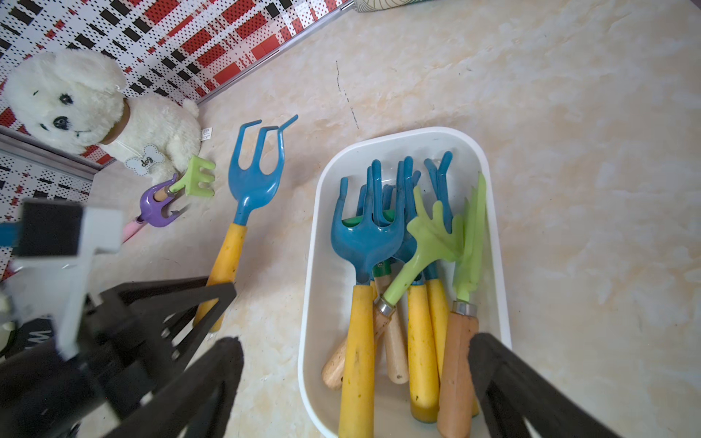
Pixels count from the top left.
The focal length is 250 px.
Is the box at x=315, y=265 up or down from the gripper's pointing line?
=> down
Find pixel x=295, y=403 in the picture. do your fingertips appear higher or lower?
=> higher
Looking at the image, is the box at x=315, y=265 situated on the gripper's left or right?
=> left
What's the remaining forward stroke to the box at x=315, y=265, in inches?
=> 5.3 inches
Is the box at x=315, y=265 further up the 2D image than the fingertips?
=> yes
